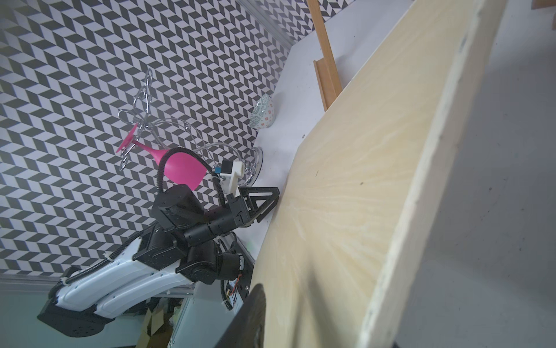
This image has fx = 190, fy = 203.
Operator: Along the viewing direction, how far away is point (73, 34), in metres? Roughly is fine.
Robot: Around 0.49 m.
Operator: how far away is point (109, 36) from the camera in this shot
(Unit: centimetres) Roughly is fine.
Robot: 52 cm.
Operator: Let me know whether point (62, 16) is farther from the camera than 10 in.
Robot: Yes
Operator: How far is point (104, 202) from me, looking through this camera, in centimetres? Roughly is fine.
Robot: 57 cm, roughly.
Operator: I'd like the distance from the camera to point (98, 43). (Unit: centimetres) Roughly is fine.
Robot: I'd estimate 51 cm.
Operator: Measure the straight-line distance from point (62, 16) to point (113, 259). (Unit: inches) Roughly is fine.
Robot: I'd say 22 in.
